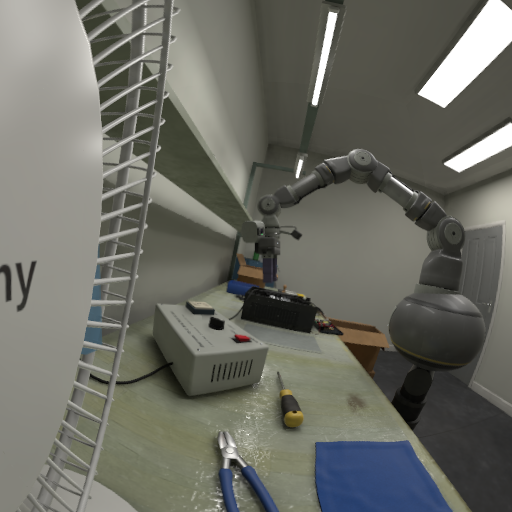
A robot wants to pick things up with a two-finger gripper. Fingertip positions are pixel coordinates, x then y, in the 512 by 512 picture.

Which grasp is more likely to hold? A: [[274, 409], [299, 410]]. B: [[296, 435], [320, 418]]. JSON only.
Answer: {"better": "A", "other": "misses"}

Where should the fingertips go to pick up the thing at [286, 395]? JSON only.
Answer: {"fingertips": [[269, 412], [305, 412]]}

